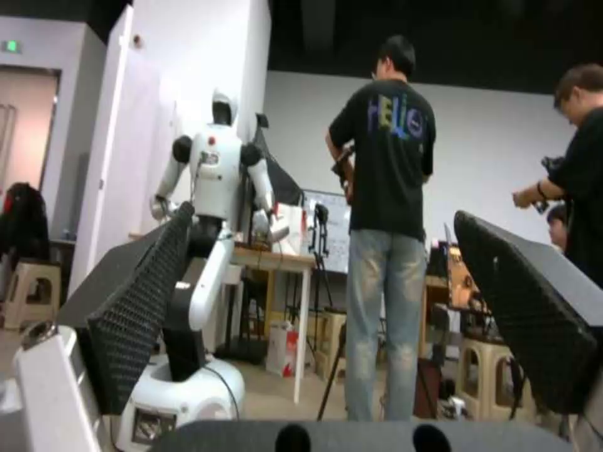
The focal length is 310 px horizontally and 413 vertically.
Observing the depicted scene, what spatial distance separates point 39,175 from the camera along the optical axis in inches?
157.67

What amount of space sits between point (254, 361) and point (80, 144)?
364.0 centimetres

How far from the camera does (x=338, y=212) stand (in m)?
3.67

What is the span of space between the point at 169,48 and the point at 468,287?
9.321 ft

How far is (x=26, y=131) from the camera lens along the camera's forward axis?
160.53 inches

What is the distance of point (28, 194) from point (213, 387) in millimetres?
3291

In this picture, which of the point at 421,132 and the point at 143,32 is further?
the point at 143,32

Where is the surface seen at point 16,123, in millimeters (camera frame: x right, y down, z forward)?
(-3899, -1069, 4094)

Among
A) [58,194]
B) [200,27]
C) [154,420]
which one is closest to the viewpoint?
[154,420]

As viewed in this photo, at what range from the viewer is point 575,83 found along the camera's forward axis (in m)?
1.47

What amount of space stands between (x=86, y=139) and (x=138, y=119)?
284.6 cm

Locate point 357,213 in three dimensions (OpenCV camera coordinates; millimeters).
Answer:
(246, -47, 1371)

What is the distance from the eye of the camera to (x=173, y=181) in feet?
5.56

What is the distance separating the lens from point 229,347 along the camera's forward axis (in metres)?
2.47

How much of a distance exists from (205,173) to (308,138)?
2.77m

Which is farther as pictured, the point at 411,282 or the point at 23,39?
the point at 23,39

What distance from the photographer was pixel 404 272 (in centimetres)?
130.3

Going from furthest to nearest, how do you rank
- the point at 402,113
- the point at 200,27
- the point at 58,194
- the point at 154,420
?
1. the point at 58,194
2. the point at 200,27
3. the point at 402,113
4. the point at 154,420

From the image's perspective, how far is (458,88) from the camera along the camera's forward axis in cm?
407.1

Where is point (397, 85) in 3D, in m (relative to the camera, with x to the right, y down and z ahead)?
(0.442, -0.498, 1.414)

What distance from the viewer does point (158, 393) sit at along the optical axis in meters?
1.16

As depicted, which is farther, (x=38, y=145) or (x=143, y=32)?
(x=38, y=145)

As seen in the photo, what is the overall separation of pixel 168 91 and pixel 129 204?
963 millimetres
